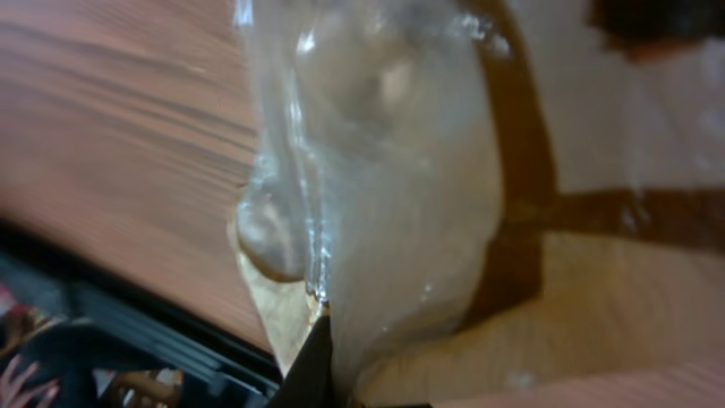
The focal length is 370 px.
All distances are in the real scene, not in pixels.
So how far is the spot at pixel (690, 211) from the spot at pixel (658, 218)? ~0.4 inches
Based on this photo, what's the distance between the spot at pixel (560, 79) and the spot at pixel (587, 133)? ~0.9 inches
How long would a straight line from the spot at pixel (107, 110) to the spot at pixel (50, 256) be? ~7.0 inches
